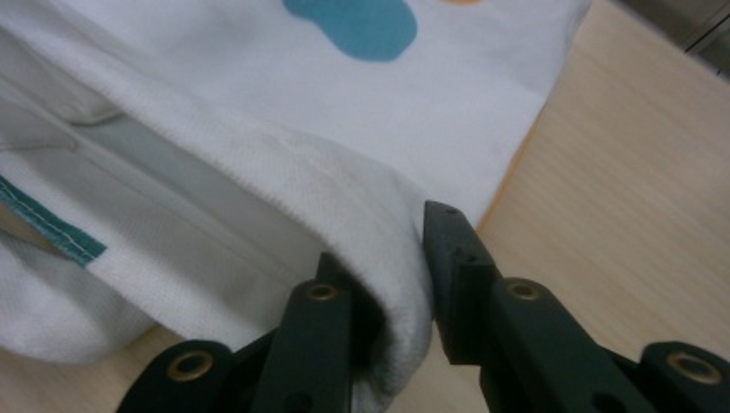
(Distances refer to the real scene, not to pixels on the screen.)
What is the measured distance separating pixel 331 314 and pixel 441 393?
90mm

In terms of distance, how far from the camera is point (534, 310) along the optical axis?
66mm

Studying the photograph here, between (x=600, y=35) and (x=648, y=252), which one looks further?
(x=600, y=35)

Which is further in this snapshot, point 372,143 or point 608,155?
point 608,155

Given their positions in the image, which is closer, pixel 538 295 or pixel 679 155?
pixel 538 295

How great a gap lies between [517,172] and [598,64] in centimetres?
15.6

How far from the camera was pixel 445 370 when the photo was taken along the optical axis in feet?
0.455

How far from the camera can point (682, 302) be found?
194mm

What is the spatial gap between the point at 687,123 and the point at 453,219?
0.299m

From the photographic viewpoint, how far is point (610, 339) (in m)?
0.168

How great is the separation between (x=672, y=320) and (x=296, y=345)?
21.1 cm

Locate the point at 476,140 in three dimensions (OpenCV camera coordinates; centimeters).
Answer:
(5.9, -3.5, 19.6)

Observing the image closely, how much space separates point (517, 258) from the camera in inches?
6.79

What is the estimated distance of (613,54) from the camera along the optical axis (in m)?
0.297

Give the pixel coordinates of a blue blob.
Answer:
[353, 26]

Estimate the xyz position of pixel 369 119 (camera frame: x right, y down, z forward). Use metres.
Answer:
(0.003, -0.044, 0.188)

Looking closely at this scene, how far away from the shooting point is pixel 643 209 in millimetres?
218

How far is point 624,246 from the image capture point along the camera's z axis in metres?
0.199
